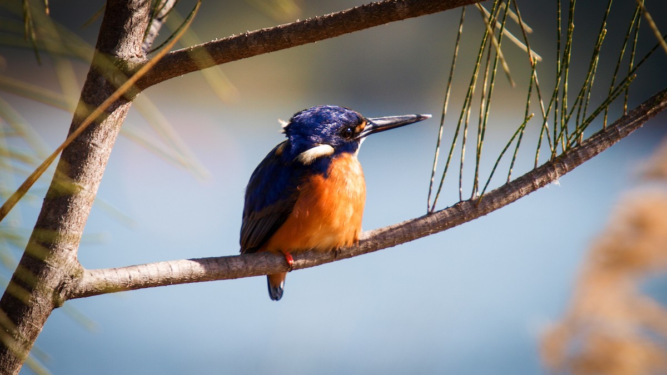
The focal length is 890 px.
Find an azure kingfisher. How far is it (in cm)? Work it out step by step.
Pixel: (310, 185)
Endpoints: (269, 295), (357, 112)
Size in the image = sqrt((357 - 269)**2 + (295 - 112)**2) = 203 px
Physical size ~ 12.5 cm
Depth = focal length * physical size / size in the image = 890 * 12.5 / 203 = 54.8 cm
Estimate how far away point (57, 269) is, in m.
0.360
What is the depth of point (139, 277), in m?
0.373
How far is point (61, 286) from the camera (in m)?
0.361
